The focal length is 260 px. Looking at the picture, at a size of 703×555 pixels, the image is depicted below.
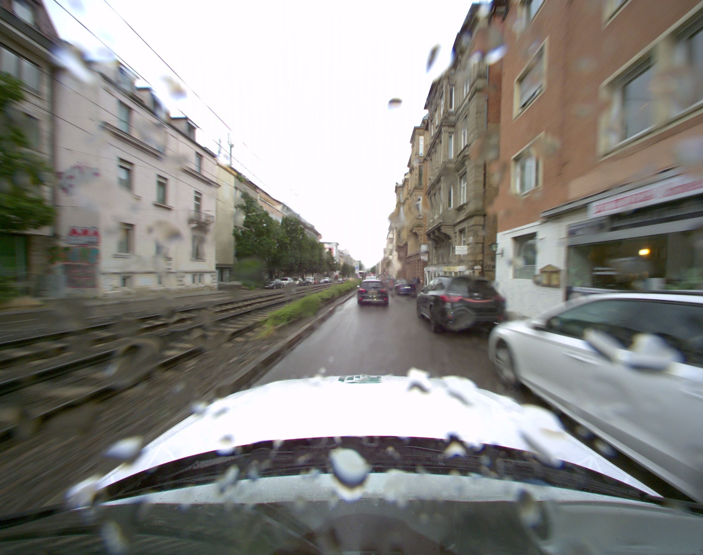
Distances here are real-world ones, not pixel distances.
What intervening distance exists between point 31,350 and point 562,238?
13.4 m

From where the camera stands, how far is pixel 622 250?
9466 mm

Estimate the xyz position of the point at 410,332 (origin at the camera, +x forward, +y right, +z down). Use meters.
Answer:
(7.08, 1.46, 1.50)

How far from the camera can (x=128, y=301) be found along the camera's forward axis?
15826 millimetres

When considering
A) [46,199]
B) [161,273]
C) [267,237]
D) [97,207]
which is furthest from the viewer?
[267,237]

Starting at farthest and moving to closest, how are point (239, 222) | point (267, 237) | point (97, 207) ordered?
1. point (239, 222)
2. point (267, 237)
3. point (97, 207)

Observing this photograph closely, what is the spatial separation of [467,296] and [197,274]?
26460 millimetres

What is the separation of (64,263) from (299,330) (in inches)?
789

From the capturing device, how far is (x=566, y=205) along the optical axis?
24.6 ft

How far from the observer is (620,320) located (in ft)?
7.08

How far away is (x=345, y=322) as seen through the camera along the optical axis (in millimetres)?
8621

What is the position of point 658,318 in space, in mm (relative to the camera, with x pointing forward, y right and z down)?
(1920, 2201, 303)

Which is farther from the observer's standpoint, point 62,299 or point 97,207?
point 97,207

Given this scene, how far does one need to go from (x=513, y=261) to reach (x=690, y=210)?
20.8ft

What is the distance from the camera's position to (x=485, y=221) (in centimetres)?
1512

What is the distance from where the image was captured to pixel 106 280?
17071 mm

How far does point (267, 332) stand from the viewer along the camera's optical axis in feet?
21.6

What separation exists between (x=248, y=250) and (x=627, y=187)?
1403 inches

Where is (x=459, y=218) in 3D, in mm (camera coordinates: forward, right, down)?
(17203, 6718, -3708)

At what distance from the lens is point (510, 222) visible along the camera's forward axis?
1112 cm

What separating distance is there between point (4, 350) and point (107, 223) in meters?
16.2

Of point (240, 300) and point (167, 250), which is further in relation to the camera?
point (167, 250)

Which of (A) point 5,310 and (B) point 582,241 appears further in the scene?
(A) point 5,310
